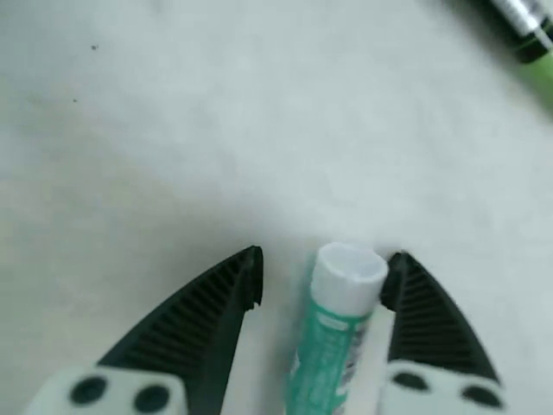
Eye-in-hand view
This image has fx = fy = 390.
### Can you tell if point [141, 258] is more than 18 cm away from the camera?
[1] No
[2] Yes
[1] No

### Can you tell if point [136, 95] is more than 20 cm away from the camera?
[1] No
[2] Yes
[1] No

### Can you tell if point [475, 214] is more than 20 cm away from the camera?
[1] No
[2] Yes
[1] No

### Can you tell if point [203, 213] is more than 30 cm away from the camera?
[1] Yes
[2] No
[2] No

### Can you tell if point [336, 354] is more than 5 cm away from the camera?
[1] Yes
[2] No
[1] Yes

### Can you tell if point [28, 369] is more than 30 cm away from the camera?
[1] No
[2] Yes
[1] No

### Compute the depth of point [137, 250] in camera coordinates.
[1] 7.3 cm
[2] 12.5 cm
[2] 12.5 cm

